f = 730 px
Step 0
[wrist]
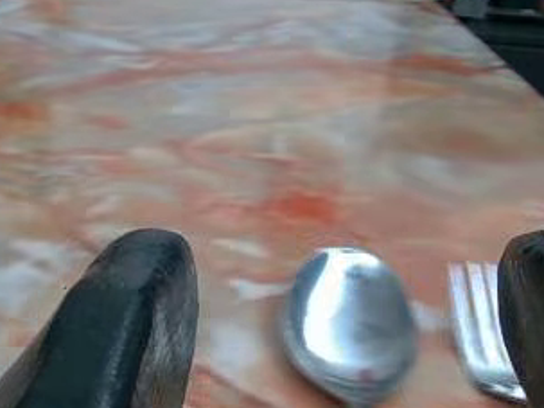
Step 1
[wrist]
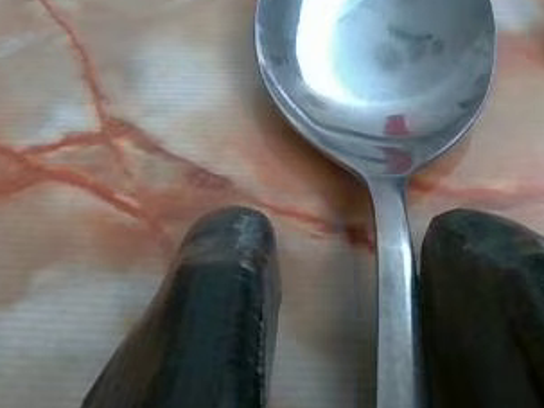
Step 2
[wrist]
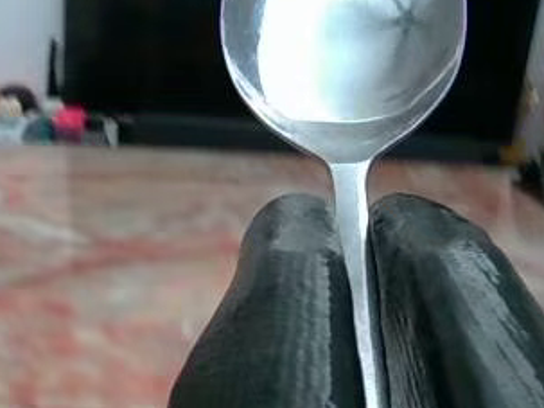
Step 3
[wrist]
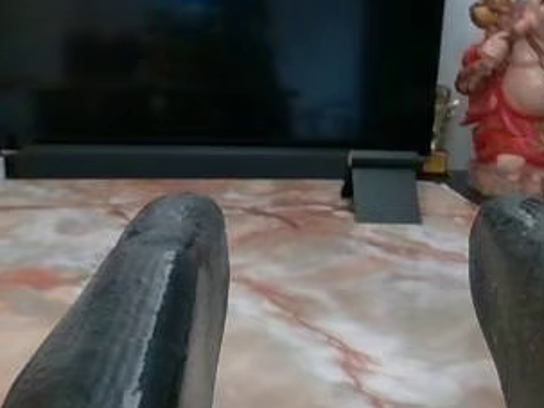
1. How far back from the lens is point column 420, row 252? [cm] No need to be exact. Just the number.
63
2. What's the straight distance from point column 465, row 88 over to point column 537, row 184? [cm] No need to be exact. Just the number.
25
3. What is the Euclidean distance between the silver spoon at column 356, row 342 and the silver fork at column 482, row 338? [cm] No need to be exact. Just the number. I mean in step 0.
5
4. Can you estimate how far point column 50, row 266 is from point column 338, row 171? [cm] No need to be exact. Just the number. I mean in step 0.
15
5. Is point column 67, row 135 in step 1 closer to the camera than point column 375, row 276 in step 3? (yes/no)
Yes
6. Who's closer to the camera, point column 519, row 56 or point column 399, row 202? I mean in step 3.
point column 399, row 202
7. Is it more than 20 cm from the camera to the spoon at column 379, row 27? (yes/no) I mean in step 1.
No
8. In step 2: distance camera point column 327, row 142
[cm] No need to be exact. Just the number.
12
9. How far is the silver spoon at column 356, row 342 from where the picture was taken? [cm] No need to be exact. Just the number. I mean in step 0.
21
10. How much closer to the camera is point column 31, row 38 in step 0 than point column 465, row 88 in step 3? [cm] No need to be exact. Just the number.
99
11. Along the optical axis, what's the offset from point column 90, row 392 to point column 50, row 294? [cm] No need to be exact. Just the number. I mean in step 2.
12
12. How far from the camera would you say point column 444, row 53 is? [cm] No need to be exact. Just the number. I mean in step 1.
14
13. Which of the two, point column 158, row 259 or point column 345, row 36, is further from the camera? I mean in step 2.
point column 158, row 259
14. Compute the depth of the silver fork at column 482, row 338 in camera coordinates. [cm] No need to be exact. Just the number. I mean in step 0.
23
